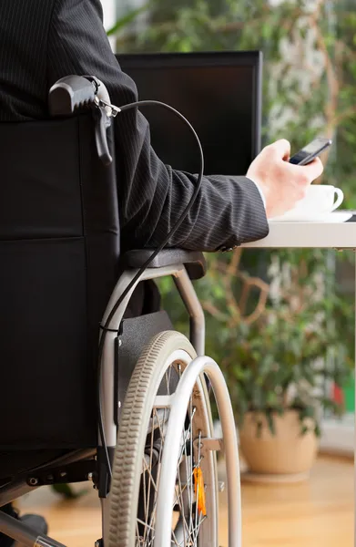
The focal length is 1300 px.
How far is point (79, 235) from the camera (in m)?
1.950
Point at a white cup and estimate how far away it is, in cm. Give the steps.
Pixel: (315, 203)
Endpoints: (279, 219), (341, 190)
Span in pixels = √((341 - 279)² + (219 - 190)²) = 68 px
Real span ≈ 12.5 cm
Distance from the camera = focal length × real span / span in pixels = 1300 × 12.5 / 68 = 239.0 cm
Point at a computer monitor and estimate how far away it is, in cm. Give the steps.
Pixel: (204, 106)
Endpoints: (118, 55), (257, 151)
Span in pixels = √((257 - 118)² + (151 - 55)²) = 169 px
Real span ≈ 37.4 cm
Distance from the camera = focal length × real span / span in pixels = 1300 × 37.4 / 169 = 287.7 cm
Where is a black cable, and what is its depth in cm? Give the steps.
Pixel: (147, 262)
Endpoints: (108, 472), (182, 114)
Span in pixels = √((182 - 108)² + (472 - 114)²) = 366 px
Real span ≈ 53.5 cm
Distance from the camera = focal length × real span / span in pixels = 1300 × 53.5 / 366 = 190.0 cm
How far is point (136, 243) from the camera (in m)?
2.078
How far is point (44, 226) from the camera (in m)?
1.951
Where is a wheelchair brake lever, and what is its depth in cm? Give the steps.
Pixel: (103, 127)
Endpoints: (104, 100), (104, 163)
Span in pixels = 163 - 100 = 63 px
Real span ≈ 9.0 cm
Distance from the camera = focal length × real span / span in pixels = 1300 × 9.0 / 63 = 185.7 cm
